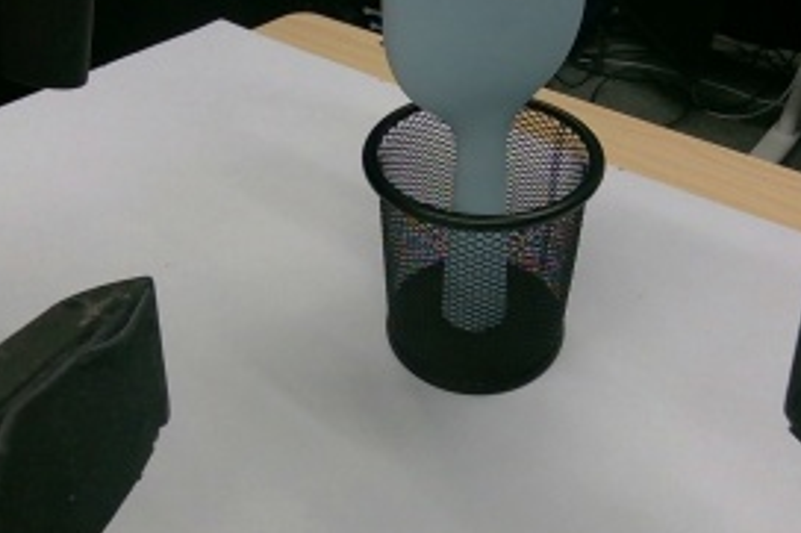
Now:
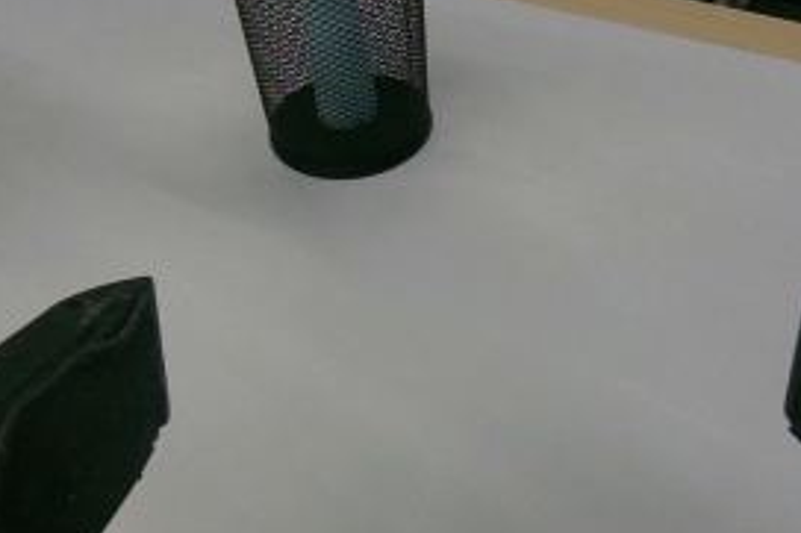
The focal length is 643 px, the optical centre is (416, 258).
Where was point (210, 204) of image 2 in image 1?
[323, 410]
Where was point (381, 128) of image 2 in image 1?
[517, 348]
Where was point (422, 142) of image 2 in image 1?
[552, 358]
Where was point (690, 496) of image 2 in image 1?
out of view
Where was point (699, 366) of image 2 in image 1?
out of view
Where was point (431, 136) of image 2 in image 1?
[561, 351]
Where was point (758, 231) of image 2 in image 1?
out of view
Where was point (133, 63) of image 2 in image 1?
[239, 214]
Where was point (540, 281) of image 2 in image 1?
out of view
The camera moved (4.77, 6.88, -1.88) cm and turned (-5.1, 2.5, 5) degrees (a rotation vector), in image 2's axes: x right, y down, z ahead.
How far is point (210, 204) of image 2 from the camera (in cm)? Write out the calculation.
Same point in image 1: (323, 410)
Lens distortion: small
With the camera's turn undone = (323, 410) rotated by (5.1, -2.5, -5) degrees = (307, 360)
Disparity in y = 360 - 204 = 156 px
Pixels from centre = 360 - 258 = 102 px
Depth = (focal length * move down - pixels from centre * move ahead) / disparity = (643 * 6.88 - 102 * (-1.88)) / 156 = (4423.84 - (-191.76)) / 156 = 4615.6 / 156 = 29.6 cm
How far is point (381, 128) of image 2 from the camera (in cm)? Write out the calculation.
Same point in image 1: (517, 348)
Lens distortion: small
With the camera's turn undone = (517, 348) rotated by (5.1, -2.5, -5) degrees = (493, 282)
Disparity in y = 282 - 128 = 154 px
Pixels from centre = 282 - 258 = 24 px
Depth = (focal length * move down - pixels from centre * move ahead) / disparity = (643 * 6.88 - 24 * (-1.88)) / 154 = (4423.84 - (-45.12)) / 154 = 4468.96 / 154 = 29.0 cm
